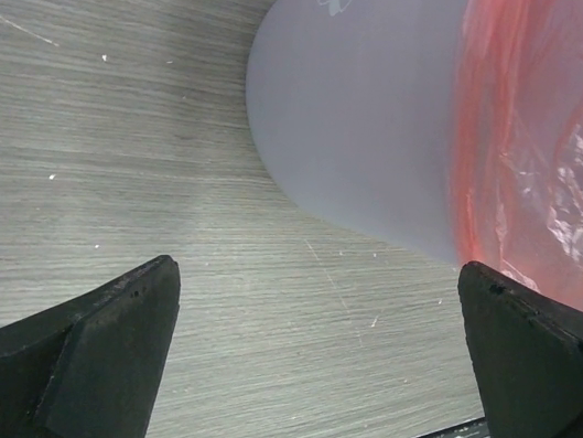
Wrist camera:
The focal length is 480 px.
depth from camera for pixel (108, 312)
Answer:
I'd estimate 4.1 inches.
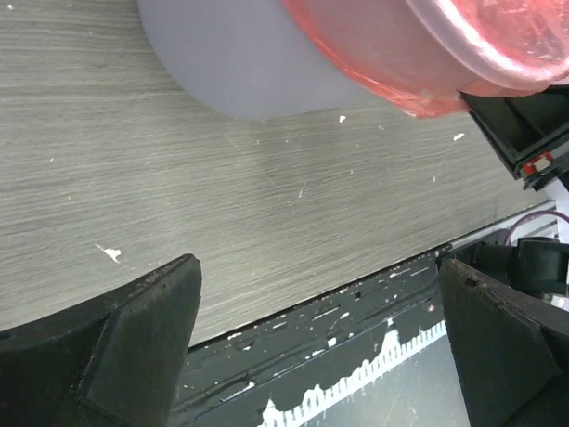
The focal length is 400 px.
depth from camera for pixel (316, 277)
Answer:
I'd estimate 17.7 inches.
